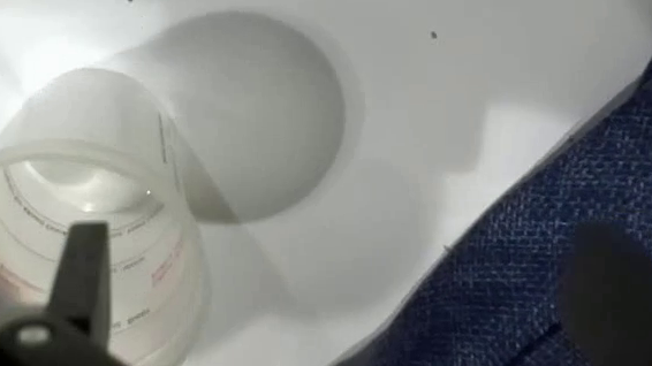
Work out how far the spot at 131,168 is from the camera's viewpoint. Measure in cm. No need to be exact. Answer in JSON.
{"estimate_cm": 24}

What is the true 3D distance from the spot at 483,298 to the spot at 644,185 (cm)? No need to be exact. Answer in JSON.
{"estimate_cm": 8}

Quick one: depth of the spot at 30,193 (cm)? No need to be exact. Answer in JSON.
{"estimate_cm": 34}

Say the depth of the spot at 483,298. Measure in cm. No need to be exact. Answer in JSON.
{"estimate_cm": 38}

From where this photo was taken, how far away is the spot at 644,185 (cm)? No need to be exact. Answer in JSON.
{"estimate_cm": 36}

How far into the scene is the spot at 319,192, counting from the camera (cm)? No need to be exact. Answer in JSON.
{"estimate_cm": 38}

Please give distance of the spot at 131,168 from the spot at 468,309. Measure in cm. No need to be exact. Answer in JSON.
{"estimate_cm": 18}

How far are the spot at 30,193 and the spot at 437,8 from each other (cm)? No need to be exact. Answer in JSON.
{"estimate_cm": 18}

